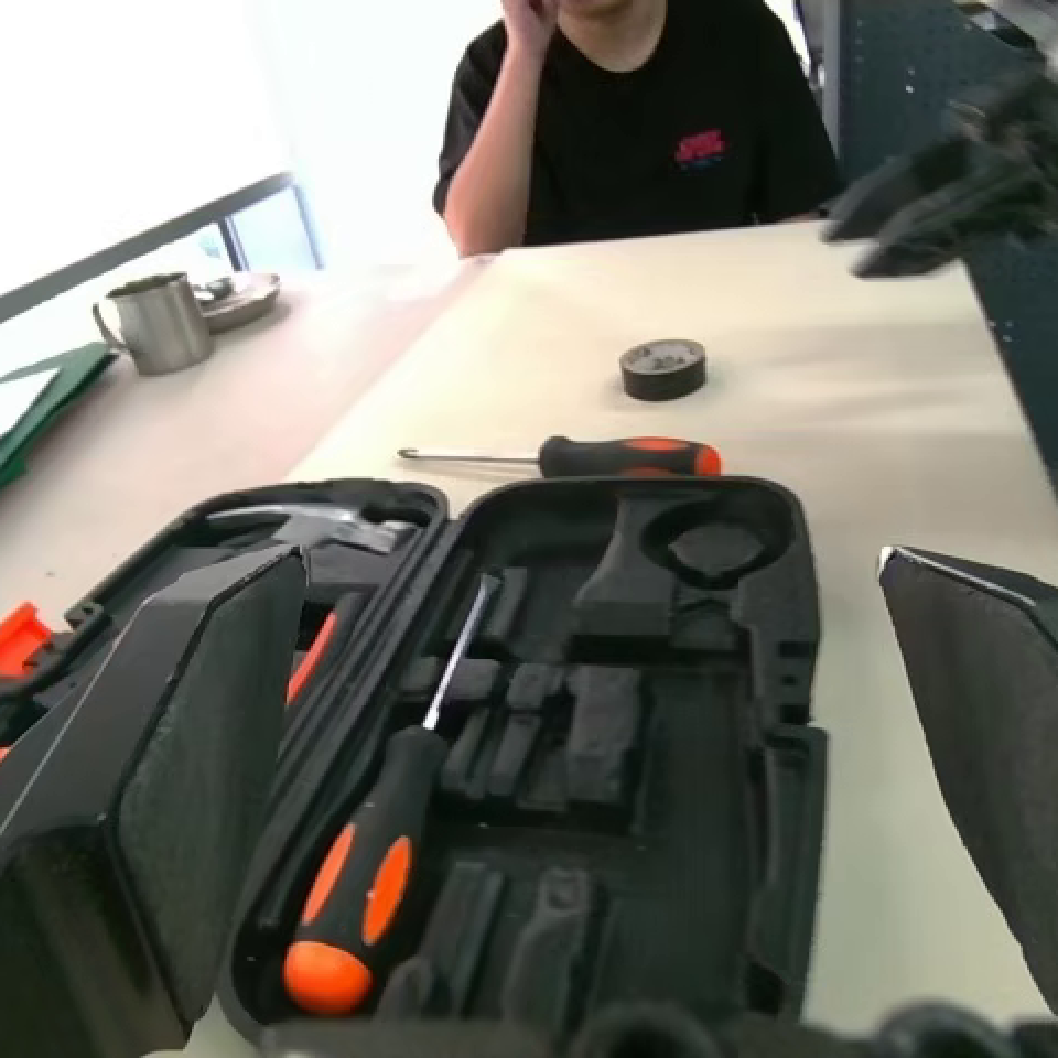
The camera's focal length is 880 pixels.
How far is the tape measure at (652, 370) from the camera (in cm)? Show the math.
True span: about 4.8 cm
Edge pixels: (622, 370), (706, 370)
Span in the image = 706 - 622 = 84 px
Distance from the camera = focal length * true span / span in the image = 880 * 4.8 / 84 = 50.3 cm
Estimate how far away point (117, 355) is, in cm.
73.1
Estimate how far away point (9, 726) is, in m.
0.293
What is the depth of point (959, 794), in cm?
8.6
